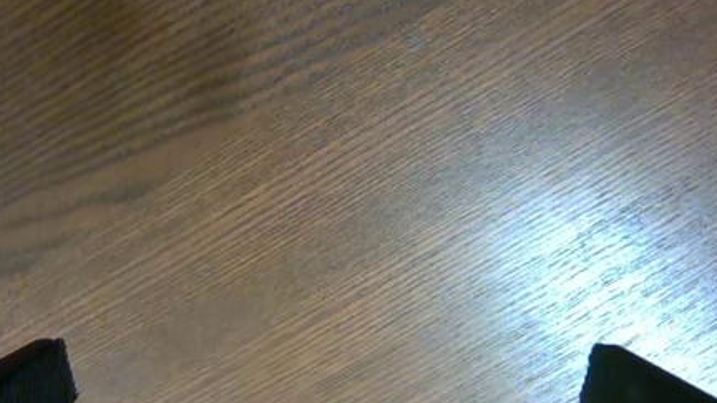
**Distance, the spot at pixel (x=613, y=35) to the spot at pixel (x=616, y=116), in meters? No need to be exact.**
0.03

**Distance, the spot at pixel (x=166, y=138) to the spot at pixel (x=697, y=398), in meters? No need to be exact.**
0.16

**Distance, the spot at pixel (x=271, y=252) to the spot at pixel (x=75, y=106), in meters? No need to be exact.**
0.08

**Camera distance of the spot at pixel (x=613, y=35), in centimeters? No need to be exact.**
19

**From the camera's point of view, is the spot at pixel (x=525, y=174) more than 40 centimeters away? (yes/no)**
No

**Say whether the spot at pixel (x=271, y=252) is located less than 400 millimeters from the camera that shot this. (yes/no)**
Yes

